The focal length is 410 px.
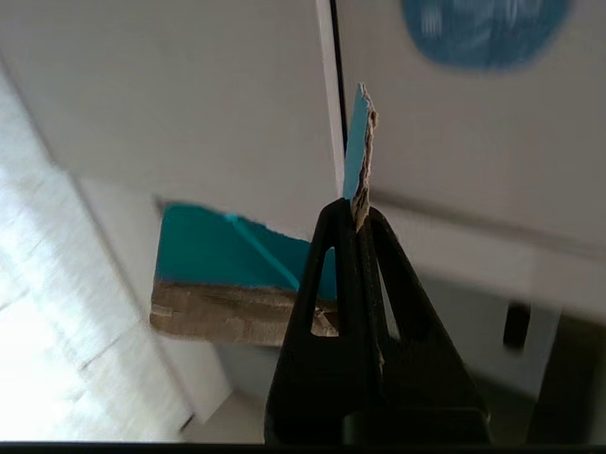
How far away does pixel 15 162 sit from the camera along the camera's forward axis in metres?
0.61

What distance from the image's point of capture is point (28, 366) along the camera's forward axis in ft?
2.24

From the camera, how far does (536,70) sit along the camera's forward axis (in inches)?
7.75

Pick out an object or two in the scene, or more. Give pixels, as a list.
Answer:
- teal scrap [360, 147]

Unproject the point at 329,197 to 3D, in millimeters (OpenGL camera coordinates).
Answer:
(22, 24, -330)

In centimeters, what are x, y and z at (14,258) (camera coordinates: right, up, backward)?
(-44.3, -4.8, -63.5)

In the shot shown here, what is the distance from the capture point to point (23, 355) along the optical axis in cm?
67.3

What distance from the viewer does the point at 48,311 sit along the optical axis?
69.2cm

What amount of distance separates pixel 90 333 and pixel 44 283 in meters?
0.14

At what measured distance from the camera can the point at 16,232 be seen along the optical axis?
629 mm

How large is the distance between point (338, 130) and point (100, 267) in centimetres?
62.0

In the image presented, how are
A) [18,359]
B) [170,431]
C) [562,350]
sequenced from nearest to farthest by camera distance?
[562,350] → [18,359] → [170,431]

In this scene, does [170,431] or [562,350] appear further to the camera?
[170,431]

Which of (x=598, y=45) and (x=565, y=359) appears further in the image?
(x=565, y=359)

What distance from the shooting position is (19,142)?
23.93 inches

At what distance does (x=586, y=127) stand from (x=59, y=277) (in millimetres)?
756

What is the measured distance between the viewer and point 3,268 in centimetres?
62.5

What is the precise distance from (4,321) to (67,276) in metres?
0.11
